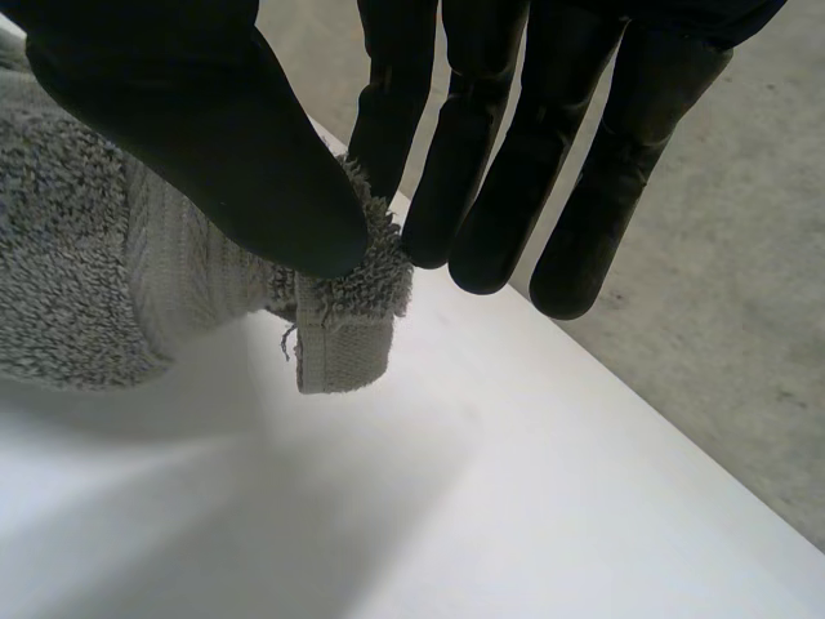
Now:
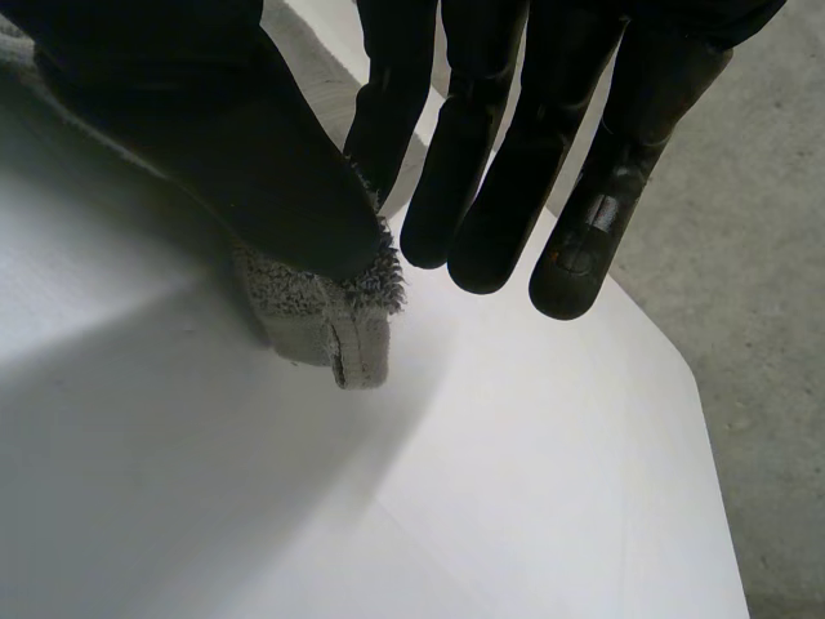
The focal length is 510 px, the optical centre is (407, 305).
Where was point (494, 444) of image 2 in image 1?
out of view
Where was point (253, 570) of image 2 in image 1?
out of view
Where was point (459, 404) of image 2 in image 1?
out of view
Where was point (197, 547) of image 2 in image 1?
out of view
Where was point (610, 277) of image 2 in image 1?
[773, 513]
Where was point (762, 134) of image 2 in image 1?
out of view
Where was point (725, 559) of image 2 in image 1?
out of view
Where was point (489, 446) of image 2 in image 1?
out of view
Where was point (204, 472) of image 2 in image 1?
out of view
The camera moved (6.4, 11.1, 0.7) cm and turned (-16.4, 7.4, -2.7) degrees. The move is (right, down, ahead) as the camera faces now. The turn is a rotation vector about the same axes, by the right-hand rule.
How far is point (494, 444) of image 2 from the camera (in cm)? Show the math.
Match in image 1: out of view, so can't triangulate
Estimated depth ≈ 25.3 cm
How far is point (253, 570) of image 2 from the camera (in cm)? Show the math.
Match in image 1: out of view, so can't triangulate
Estimated depth ≈ 14.4 cm
